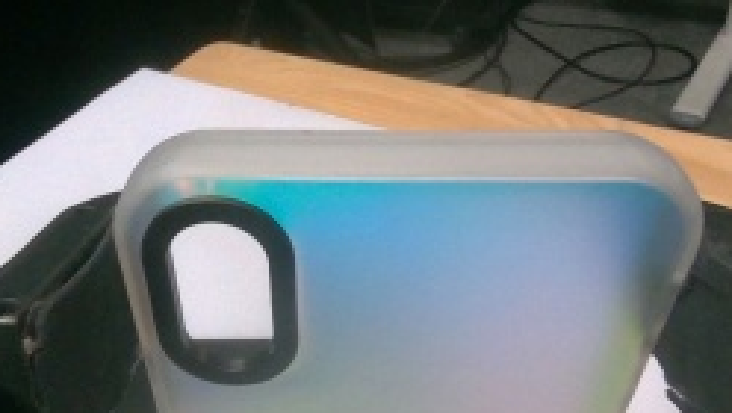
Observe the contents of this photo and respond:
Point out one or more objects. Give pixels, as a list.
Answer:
- frosted clear phone case (402, 343)

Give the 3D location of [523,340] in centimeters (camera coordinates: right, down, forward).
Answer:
(1.8, 1.6, 7.7)

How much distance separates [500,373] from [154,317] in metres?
0.042

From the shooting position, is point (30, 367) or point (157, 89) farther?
point (157, 89)

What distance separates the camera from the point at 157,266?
0.229ft

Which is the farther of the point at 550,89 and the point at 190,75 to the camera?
the point at 550,89

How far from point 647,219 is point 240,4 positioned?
1.613 meters

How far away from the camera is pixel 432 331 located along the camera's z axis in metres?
0.075

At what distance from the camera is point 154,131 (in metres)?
0.540

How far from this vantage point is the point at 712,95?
4.706 feet

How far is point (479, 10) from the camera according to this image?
5.479ft

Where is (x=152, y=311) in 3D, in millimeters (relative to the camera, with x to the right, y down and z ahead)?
(-25, 12, 73)

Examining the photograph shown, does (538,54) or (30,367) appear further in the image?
(538,54)

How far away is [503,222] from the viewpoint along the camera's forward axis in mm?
68

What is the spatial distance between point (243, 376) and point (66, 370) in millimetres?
20

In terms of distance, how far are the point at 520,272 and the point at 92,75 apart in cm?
132.3

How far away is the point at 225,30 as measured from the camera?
5.231 feet

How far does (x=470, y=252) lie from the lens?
0.229 feet
